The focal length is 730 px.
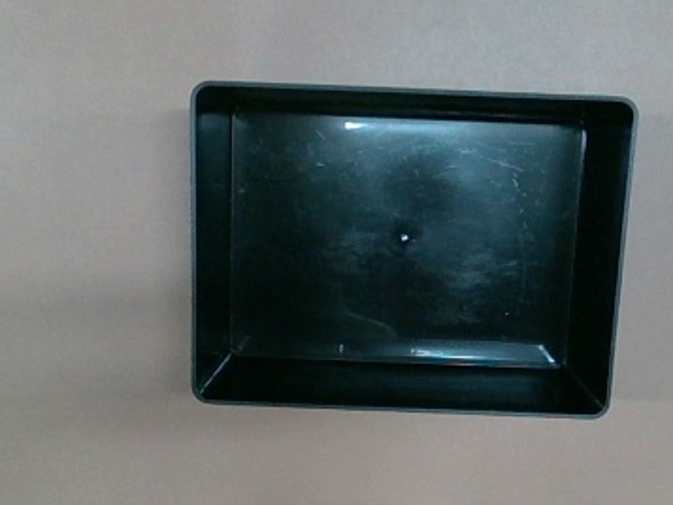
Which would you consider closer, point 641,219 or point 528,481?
point 641,219

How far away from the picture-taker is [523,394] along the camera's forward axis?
59.2 cm

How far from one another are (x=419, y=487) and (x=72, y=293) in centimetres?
36.7

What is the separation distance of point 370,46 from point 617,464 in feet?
1.439

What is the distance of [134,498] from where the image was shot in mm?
697

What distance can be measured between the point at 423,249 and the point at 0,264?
0.381 m

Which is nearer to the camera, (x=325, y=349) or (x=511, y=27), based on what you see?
(x=511, y=27)

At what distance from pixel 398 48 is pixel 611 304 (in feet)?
0.900

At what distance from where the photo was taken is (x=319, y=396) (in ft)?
1.925

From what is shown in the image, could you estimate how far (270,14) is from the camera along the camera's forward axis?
0.624 meters

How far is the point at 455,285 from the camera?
643mm

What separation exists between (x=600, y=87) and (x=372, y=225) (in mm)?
226

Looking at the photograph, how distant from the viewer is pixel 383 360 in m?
0.652

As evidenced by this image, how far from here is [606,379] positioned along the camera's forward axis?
55.8 cm

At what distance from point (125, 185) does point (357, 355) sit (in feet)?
0.835

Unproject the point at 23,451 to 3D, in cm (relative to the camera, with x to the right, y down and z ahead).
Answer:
(-29.7, 19.0, 69.8)

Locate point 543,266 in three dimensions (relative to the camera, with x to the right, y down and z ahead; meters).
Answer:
(0.183, 0.013, 0.634)

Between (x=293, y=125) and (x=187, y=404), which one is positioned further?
(x=187, y=404)

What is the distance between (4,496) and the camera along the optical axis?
70.6 cm

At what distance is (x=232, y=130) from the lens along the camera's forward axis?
638mm

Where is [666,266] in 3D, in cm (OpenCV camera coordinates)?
(29.1, 1.3, 62.9)
